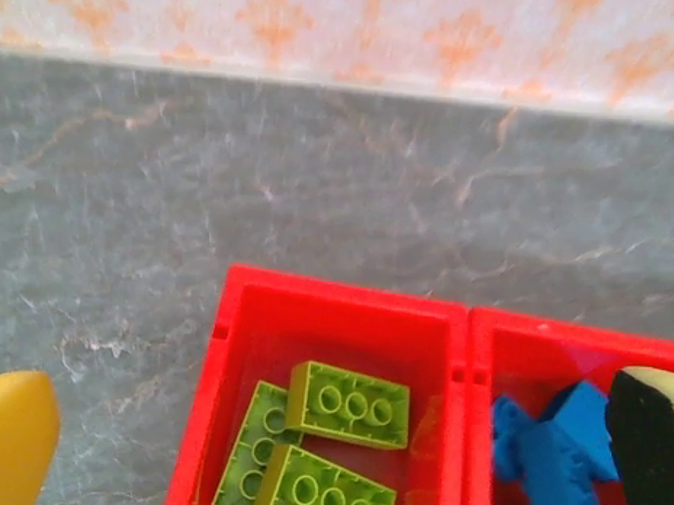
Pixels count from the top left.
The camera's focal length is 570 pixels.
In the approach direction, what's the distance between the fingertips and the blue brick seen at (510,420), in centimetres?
15.1 centimetres
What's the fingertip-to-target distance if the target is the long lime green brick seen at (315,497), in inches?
8.1 inches
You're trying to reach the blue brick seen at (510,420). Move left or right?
right
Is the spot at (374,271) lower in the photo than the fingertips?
no
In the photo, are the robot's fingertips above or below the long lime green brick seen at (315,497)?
above
